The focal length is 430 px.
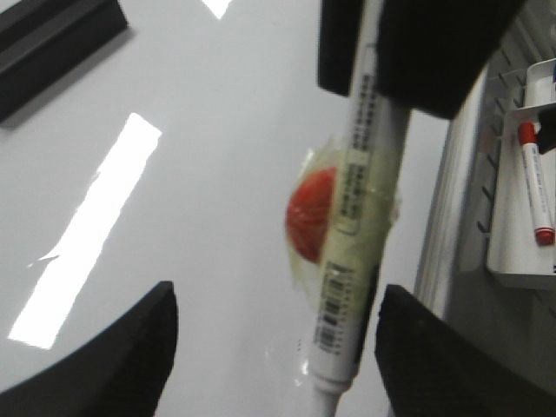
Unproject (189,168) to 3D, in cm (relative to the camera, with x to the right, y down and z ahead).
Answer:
(-5.3, -1.4, 25.7)

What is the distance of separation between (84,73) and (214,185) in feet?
0.419

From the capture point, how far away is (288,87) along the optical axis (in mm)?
289

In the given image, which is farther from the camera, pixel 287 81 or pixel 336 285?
pixel 287 81

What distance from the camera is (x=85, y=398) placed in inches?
2.49

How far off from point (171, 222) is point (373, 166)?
0.533 feet

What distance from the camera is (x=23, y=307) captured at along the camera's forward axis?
0.215 metres

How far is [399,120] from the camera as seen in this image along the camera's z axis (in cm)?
9.8

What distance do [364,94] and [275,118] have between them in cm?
18.1

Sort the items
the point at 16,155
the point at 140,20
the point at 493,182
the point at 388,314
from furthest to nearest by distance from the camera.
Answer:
the point at 493,182, the point at 140,20, the point at 16,155, the point at 388,314

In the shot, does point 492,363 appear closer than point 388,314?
Yes

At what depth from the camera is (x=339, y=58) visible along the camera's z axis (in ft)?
0.370

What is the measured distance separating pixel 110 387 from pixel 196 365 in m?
0.142

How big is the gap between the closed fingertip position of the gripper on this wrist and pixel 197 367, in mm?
108

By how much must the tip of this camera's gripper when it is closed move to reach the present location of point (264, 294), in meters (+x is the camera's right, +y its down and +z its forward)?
(-0.007, 0.020, 0.105)

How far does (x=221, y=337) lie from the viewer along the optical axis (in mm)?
211

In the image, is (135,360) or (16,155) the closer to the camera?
(135,360)

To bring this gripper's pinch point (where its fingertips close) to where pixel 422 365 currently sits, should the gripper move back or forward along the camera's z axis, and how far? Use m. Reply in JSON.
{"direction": "back", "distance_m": 0.029}

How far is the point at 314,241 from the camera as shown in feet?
0.409

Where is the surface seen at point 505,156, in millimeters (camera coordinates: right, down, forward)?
(238, -36, 453)

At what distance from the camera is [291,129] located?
273 mm

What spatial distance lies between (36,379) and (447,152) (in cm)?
26.8

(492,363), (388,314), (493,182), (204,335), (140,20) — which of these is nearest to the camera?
(492,363)

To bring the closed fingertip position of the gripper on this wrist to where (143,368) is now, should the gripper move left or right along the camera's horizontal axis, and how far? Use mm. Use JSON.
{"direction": "left", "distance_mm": 28}

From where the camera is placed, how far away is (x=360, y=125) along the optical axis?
10.2 centimetres

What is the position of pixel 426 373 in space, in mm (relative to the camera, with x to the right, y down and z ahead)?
(30, 36, 86)

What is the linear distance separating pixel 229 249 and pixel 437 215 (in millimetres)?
126
